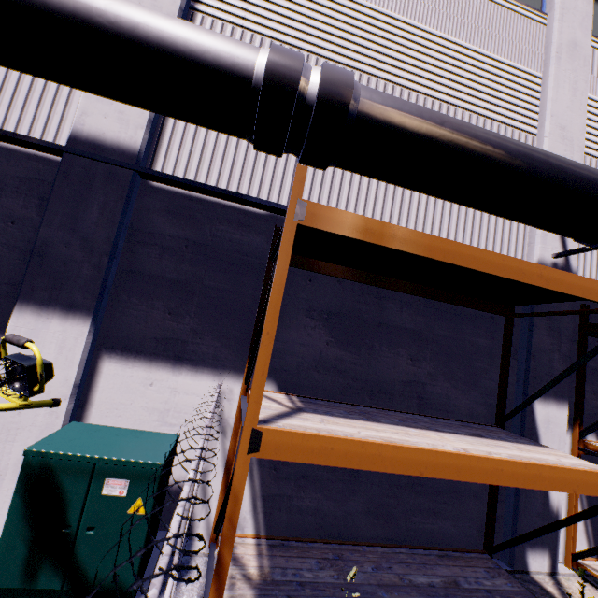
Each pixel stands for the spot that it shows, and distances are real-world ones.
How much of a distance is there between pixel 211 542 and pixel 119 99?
596 centimetres

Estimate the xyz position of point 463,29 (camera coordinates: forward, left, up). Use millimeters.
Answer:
(6074, -3350, 5476)

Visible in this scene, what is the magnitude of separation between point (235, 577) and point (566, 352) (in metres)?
6.48

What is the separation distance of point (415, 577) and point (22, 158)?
26.3 ft

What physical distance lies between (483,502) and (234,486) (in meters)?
4.91

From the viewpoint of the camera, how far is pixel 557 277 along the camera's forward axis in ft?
11.6

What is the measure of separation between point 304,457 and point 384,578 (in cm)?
278

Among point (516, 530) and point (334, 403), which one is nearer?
point (334, 403)

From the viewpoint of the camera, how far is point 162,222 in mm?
4539

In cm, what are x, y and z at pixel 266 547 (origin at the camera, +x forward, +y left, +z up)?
(413, 45, -343)

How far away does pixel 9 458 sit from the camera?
371 cm

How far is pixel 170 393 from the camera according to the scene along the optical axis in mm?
4336

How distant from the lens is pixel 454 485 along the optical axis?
508 cm

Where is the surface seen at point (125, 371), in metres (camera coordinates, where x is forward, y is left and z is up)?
(4.25, 2.46, -1.03)

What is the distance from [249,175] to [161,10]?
2.79 meters

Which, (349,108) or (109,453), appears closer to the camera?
(109,453)

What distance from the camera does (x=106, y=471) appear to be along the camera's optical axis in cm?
304

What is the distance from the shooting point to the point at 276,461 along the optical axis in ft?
14.9

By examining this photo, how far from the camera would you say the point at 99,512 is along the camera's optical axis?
2.99 meters

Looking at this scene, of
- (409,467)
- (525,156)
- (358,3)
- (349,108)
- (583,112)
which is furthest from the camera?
(583,112)

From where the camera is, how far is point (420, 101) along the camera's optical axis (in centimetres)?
569

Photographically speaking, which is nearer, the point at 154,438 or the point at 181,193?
the point at 154,438

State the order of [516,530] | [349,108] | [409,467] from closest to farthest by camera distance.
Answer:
[409,467]
[349,108]
[516,530]
